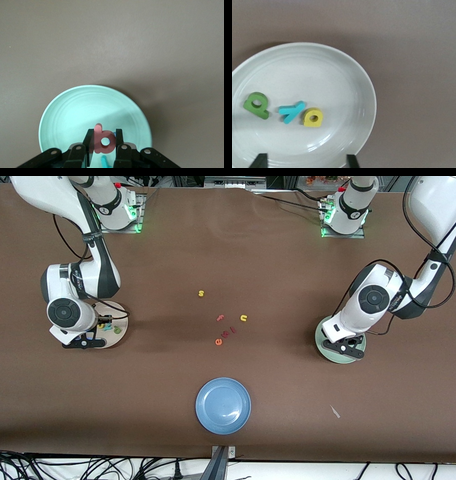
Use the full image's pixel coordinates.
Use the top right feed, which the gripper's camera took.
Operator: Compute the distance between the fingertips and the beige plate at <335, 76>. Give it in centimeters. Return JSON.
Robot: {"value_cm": 11.5}
